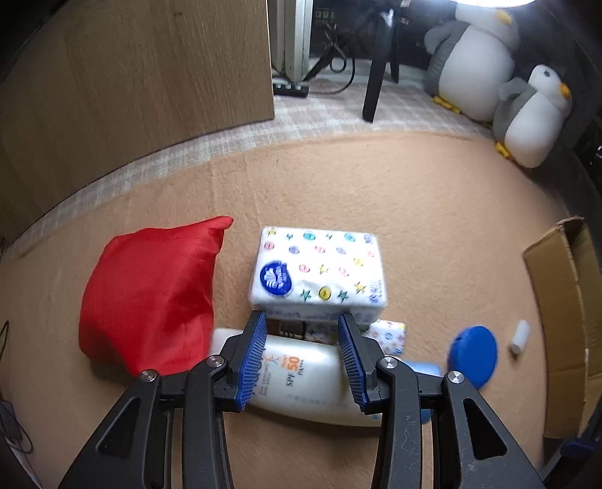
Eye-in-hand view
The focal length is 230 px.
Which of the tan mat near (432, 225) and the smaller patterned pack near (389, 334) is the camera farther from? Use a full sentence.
Of the two, the tan mat near (432, 225) and the smaller patterned pack near (389, 334), the farther is the tan mat.
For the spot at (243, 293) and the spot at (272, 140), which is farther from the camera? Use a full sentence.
Checking the spot at (243, 293) against the spot at (272, 140), the farther from the camera turns out to be the spot at (272, 140).
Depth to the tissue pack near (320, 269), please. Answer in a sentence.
The camera's distance to the tissue pack near (320, 269) comes out to 5.1 inches.
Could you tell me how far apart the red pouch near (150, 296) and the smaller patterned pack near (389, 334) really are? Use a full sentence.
A straight line from the red pouch near (150, 296) to the smaller patterned pack near (389, 334) would be 6.0 inches long.
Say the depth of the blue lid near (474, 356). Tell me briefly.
The blue lid near (474, 356) sits 5.4 inches from the camera.
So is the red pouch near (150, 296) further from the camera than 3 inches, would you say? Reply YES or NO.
YES.
